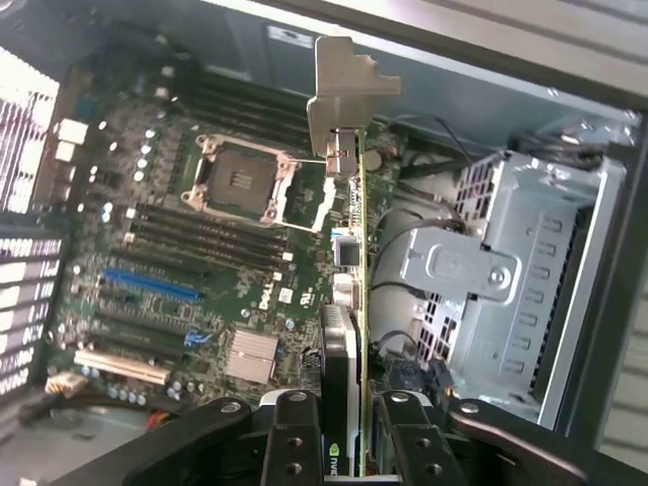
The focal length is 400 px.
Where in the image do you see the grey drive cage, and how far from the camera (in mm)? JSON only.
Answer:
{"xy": [506, 264], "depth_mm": 307}

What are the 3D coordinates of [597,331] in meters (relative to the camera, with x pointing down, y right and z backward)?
(0.051, 0.167, -0.240)

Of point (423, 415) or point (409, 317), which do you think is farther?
point (409, 317)

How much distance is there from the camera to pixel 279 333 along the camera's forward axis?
1.256 feet

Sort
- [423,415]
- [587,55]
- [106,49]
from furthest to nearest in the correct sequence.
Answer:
1. [587,55]
2. [106,49]
3. [423,415]

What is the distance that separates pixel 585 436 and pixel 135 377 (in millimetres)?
367

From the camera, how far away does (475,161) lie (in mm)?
379

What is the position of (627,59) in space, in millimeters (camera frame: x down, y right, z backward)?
(-193, 311, -404)

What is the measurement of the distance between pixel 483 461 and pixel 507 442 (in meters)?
0.011

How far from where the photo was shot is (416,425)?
91 millimetres

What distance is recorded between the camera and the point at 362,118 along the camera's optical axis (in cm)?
13.6

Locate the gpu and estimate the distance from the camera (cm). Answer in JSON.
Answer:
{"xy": [348, 344], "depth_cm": 12.9}

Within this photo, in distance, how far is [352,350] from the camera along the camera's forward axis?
126 millimetres

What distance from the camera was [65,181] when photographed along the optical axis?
1.182ft

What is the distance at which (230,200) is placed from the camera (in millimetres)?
377

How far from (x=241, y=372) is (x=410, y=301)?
0.177 meters

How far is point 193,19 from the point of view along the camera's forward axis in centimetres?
28.0

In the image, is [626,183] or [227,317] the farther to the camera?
[227,317]

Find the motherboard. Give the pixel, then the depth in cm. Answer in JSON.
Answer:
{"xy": [201, 253], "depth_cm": 37.6}

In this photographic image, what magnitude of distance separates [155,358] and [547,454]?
0.365 m
